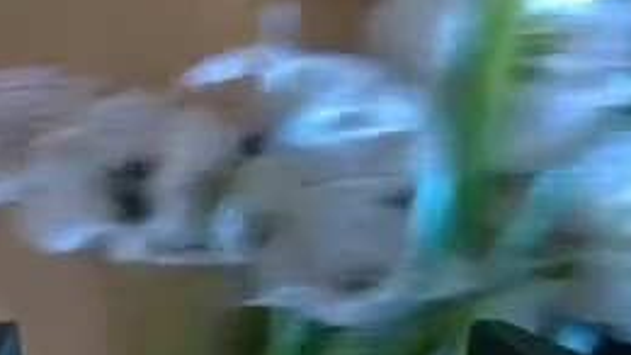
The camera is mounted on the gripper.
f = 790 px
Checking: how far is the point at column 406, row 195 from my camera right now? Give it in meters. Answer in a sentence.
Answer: From the lens, the point at column 406, row 195 is about 0.154 meters away.
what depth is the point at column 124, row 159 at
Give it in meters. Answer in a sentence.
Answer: In camera coordinates, the point at column 124, row 159 has a depth of 0.145 meters.
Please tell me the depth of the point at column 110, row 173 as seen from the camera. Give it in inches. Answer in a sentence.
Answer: In this image, the depth of the point at column 110, row 173 is roughly 5.8 inches.
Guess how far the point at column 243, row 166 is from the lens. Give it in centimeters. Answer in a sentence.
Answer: Seen from the camera, the point at column 243, row 166 lies at a depth of 15.0 centimeters.
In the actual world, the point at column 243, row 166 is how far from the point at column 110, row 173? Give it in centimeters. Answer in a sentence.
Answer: The point at column 243, row 166 and the point at column 110, row 173 are 2.6 centimeters apart.
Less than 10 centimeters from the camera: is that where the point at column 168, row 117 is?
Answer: nope
